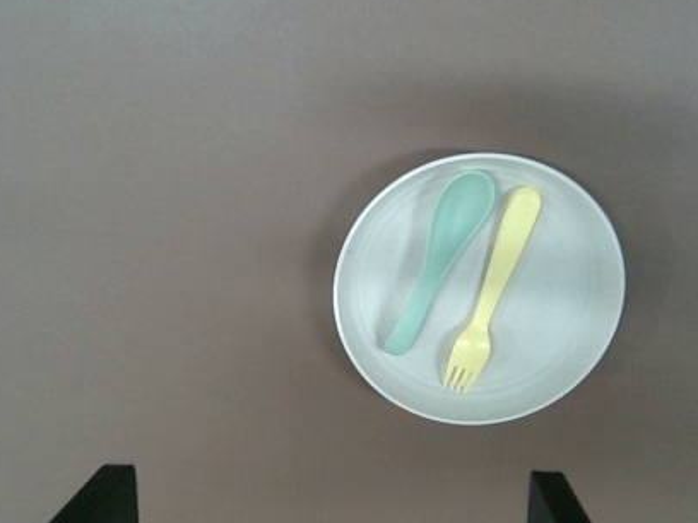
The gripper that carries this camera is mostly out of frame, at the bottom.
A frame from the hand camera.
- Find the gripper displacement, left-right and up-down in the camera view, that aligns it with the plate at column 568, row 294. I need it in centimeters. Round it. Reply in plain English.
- Translate 15 cm to the right and 1 cm up.
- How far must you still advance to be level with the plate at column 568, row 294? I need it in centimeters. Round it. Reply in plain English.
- 32 cm or so.
